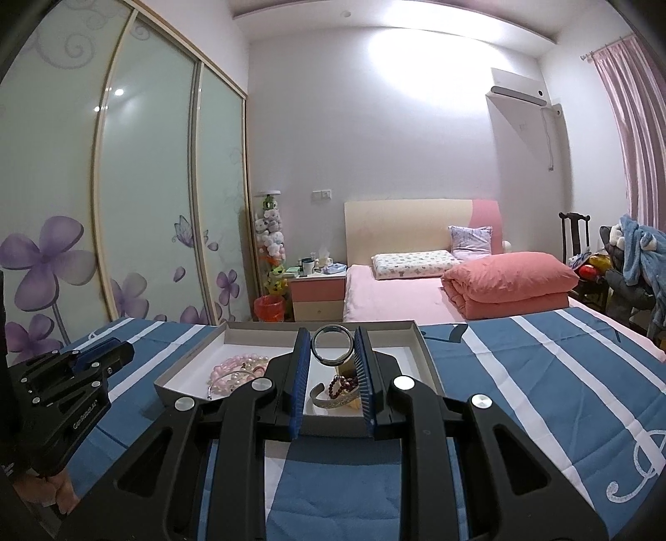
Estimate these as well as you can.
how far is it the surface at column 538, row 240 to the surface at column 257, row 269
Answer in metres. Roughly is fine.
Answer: 2.9 meters
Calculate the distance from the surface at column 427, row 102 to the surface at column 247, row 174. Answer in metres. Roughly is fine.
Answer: 1.9 meters
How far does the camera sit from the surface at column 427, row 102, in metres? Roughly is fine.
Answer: 1.9 meters
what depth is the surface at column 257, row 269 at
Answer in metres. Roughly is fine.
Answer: 2.4 meters
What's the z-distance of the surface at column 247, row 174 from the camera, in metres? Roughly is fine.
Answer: 2.2 meters
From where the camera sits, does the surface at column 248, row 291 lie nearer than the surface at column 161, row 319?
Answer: no
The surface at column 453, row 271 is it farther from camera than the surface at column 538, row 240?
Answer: no
